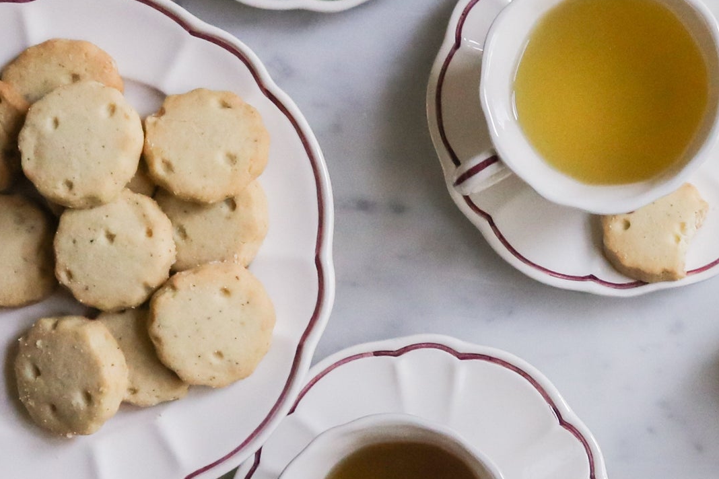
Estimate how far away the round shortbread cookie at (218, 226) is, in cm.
111.2
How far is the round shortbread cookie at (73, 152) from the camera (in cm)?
110.0
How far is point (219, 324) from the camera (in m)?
1.100
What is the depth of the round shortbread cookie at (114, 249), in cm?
110.3
